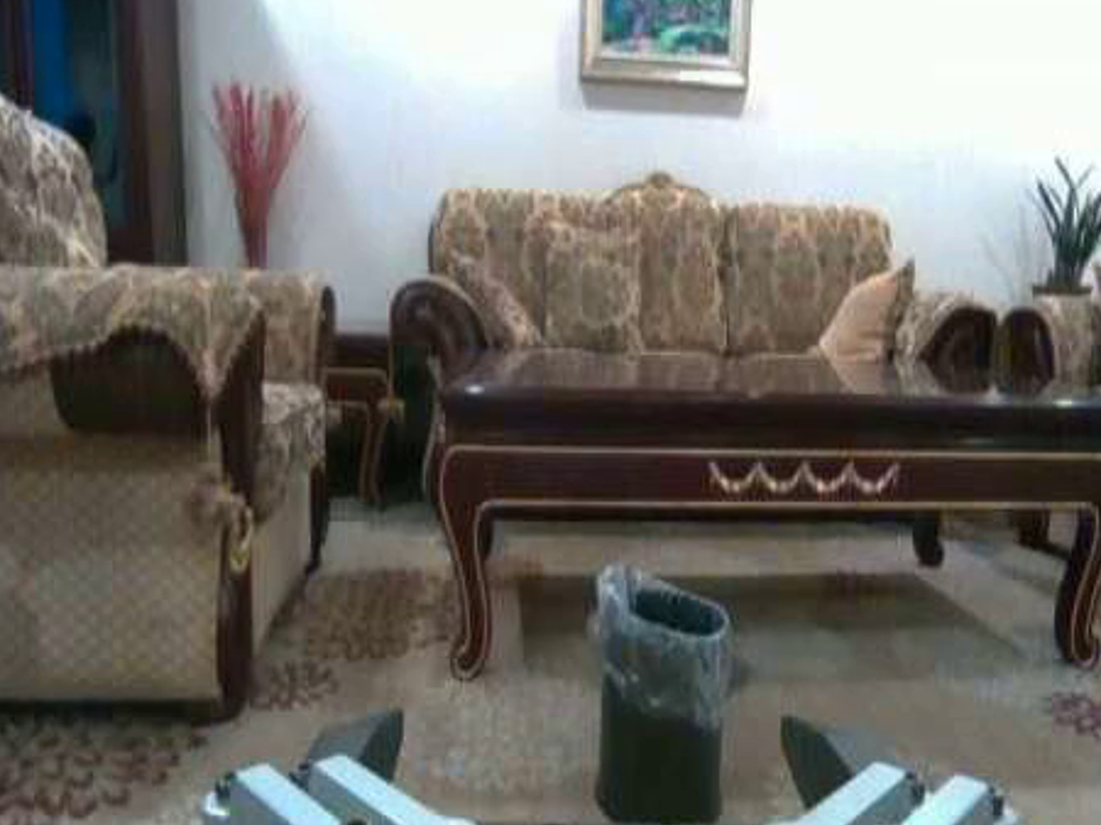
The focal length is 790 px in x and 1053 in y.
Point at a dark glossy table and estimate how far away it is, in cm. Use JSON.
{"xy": [789, 429], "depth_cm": 178.5}
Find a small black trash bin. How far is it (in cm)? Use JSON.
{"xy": [661, 696], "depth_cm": 127.4}
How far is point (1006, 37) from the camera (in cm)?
370.8
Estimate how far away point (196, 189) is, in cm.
352.3
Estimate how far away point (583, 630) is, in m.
2.052
